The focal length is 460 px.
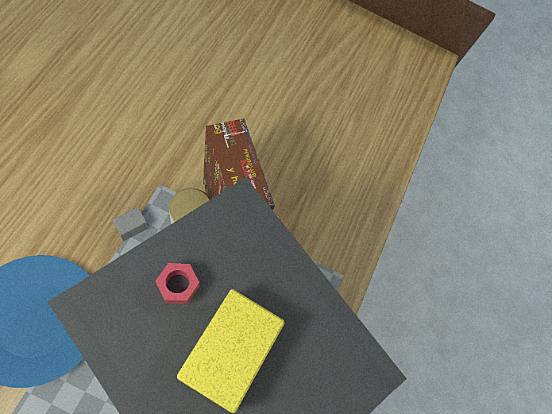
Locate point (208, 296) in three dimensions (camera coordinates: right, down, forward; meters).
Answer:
(-0.073, 0.097, 0.492)

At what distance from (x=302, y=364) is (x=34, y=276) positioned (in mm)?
545

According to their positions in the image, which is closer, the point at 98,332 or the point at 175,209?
the point at 98,332

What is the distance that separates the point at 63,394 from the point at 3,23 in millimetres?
773

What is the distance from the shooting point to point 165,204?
35.01 inches

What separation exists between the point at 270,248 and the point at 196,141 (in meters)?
0.49

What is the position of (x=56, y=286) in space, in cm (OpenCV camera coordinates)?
(-38.1, 13.8, 79.6)

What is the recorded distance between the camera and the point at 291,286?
0.51 meters

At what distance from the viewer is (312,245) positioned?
2.982ft

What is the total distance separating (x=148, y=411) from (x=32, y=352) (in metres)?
0.42

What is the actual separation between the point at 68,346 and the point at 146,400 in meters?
0.39

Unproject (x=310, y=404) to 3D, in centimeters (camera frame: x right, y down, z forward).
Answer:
(3.6, 20.2, 46.7)

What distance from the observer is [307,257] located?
1.728ft

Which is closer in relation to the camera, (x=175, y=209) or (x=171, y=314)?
(x=171, y=314)

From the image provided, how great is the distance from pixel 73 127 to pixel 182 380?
671 millimetres

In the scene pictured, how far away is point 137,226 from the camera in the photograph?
2.713ft

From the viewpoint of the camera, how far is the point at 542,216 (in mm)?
1824

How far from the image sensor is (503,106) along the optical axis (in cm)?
200.7

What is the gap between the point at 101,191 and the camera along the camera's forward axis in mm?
880

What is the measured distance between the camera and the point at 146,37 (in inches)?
40.61
